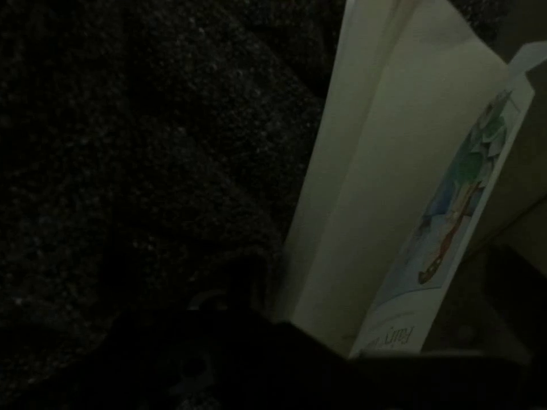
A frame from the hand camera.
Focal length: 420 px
Q1. Measure how far the spot at (x=86, y=151) and the crumpled dark grey cloth near (x=101, y=142) are from each other.
A1. About 0.005 metres

Q2. At what distance from the camera does the crumpled dark grey cloth near (x=101, y=142) appear?
A2. About 0.118 metres

Q3. camera to the spot at (x=76, y=158) distance pls
A3. About 0.115 metres

Q4. The spot at (x=501, y=253) is how far from the spot at (x=76, y=158)?
A4. About 0.141 metres

Q5. If I'm looking through this camera, how far away is the spot at (x=501, y=253)?
A5. About 0.145 metres

Q6. Along the viewing direction, how far away is the spot at (x=146, y=29)?
A6. About 0.141 metres

